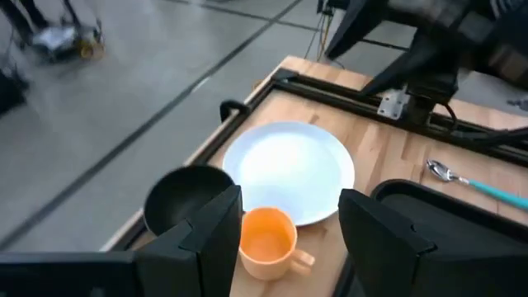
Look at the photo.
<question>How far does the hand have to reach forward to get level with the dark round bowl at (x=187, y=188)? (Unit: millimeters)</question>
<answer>332</answer>
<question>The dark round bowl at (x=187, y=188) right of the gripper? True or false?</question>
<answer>False</answer>
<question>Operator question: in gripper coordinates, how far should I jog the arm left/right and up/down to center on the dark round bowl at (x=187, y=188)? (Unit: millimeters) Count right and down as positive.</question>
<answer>(-153, 172)</answer>
